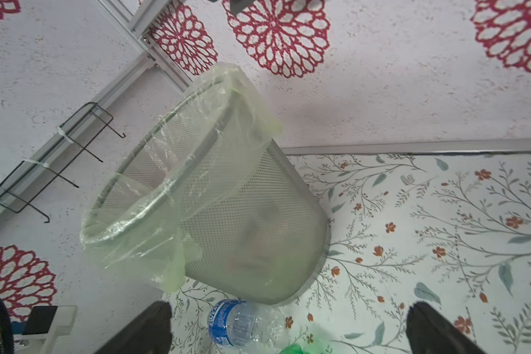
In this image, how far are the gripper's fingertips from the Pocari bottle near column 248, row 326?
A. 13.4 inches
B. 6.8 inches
A
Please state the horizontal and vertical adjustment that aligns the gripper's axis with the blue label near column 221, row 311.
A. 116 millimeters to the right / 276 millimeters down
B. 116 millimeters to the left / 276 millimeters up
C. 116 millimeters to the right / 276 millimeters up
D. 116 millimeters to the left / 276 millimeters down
D
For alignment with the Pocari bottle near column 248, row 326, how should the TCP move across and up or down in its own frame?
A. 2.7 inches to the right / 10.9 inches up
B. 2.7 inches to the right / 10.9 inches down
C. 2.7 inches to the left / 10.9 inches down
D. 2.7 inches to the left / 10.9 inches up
C
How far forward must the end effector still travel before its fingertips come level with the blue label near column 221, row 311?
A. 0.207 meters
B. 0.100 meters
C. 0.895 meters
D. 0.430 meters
A
